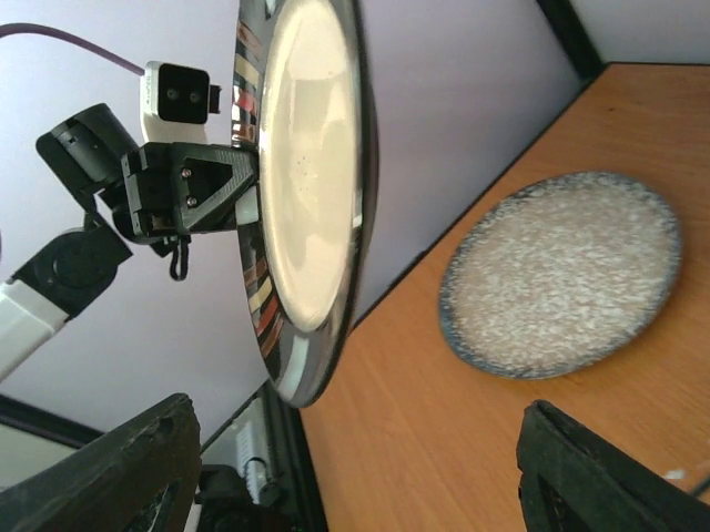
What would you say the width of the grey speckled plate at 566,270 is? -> 267 mm
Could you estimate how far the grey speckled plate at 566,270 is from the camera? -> 476 mm
